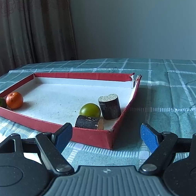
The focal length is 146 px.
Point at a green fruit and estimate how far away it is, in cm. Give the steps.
Pixel: (90, 110)
Endpoints: (80, 109), (100, 111)
Span in pixels = √((100 - 80)² + (111 - 109)²) = 20 px
Real span ≈ 3.1 cm
Depth = focal length · real span / span in pixels = 146 · 3.1 / 20 = 22.6 cm
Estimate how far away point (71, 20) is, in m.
1.25
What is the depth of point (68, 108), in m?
0.28
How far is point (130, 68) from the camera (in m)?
0.47
